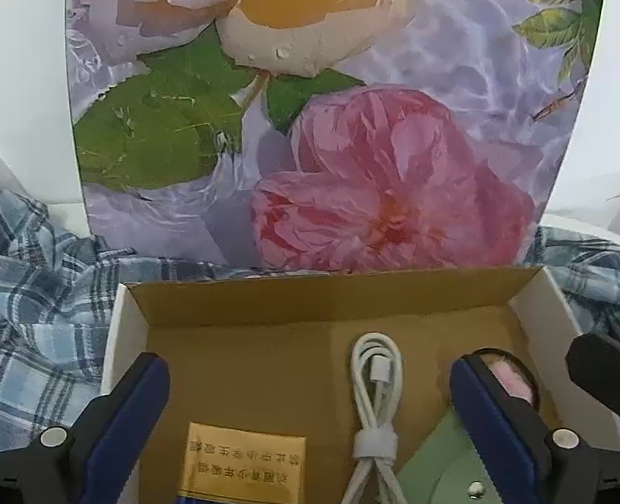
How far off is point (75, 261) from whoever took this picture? 8.0in
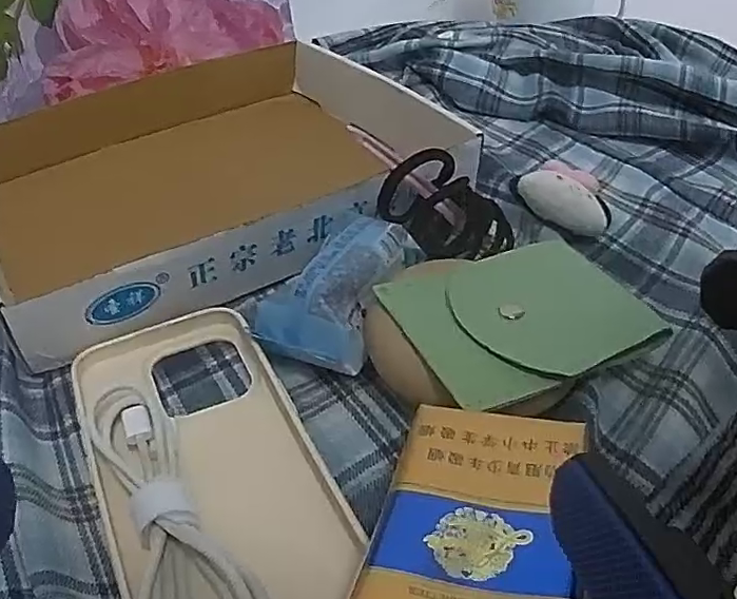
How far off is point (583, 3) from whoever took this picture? 20.3in
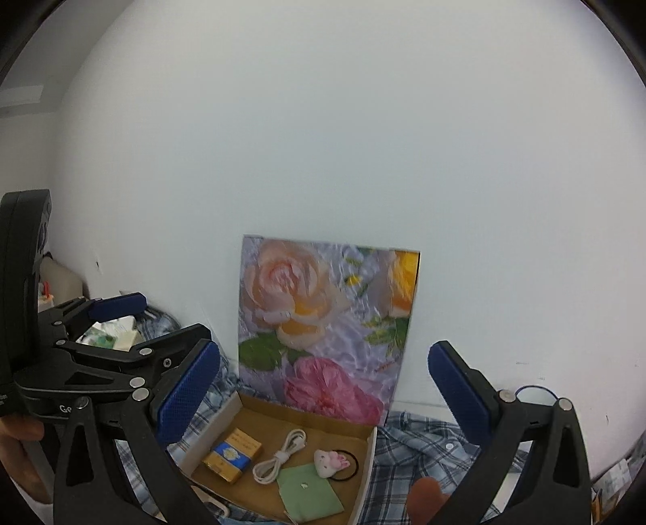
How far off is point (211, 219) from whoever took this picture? 17.8in
